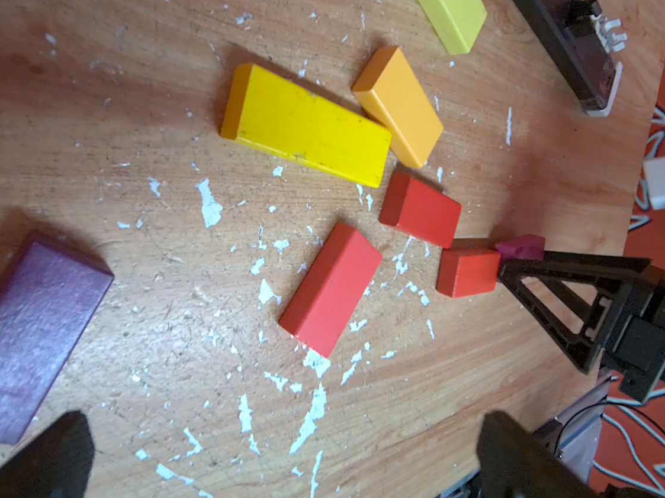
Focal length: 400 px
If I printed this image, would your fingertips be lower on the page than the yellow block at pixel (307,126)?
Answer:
yes
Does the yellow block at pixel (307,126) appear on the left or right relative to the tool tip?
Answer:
right
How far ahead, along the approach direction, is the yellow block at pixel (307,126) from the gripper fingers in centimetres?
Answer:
11.0 centimetres
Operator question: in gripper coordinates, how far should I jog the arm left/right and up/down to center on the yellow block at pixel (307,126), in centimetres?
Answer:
1.1 centimetres to the right, then 3.8 centimetres up
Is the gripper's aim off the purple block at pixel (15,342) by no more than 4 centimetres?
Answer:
no
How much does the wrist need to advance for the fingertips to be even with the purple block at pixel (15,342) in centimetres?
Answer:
3.1 centimetres
